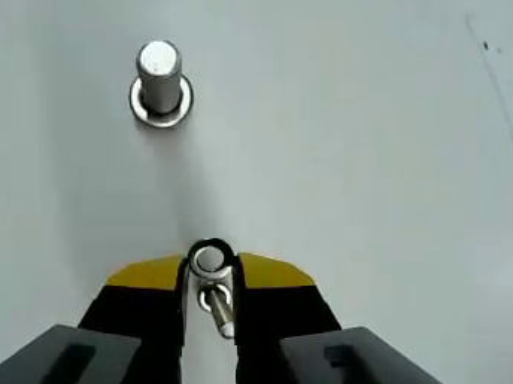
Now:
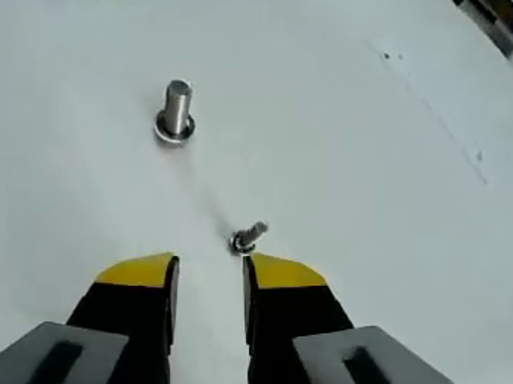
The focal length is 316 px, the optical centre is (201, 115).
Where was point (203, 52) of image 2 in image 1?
out of view
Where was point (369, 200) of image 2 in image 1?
[409, 253]
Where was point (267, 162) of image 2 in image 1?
[294, 177]
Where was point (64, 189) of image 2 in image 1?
[9, 164]
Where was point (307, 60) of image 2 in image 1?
[391, 23]
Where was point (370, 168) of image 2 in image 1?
[427, 208]
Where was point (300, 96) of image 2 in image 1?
[370, 77]
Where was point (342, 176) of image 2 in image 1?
[389, 214]
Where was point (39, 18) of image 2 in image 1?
out of view
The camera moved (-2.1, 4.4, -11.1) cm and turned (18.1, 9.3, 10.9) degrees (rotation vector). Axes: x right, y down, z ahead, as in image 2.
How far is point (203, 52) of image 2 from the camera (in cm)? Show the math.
In image 1: out of view, so can't triangulate
Depth by eye ≈ 36.1 cm
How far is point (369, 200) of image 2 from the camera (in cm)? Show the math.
In image 1: (409, 253)
Lens distortion: too large to triangulate
Depth by eye ≈ 28.1 cm
